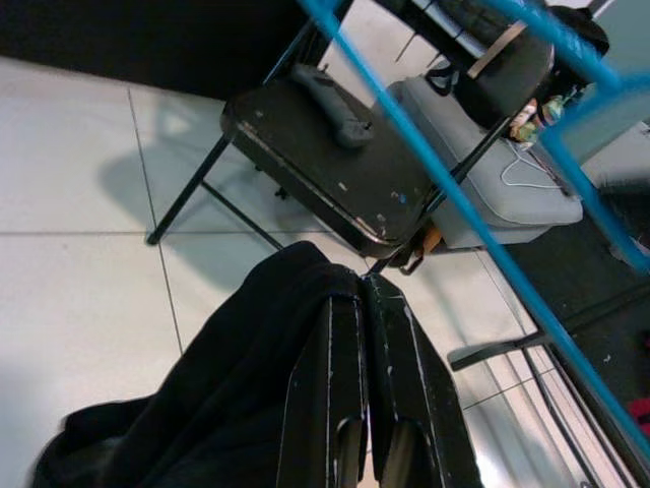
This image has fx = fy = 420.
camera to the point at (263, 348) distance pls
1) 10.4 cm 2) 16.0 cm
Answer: 1) 10.4 cm
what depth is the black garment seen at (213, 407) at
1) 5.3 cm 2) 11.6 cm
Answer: 2) 11.6 cm
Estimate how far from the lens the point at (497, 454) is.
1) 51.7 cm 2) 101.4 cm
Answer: 2) 101.4 cm
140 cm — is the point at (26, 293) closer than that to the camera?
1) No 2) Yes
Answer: 2) Yes
